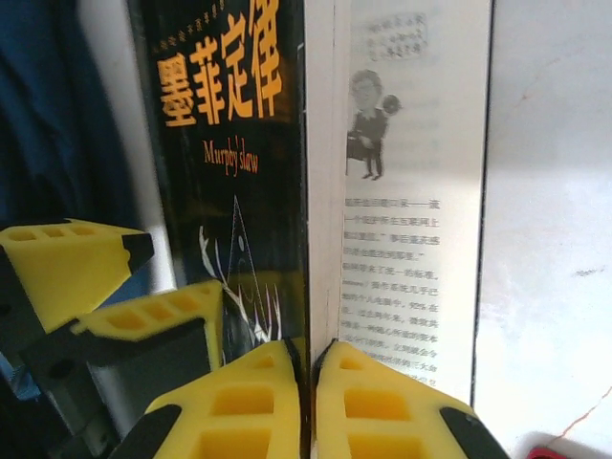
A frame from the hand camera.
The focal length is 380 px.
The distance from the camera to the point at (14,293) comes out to 153 millimeters.
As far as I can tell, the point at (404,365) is 167 millimeters from the camera.
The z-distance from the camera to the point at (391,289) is 160 millimeters.
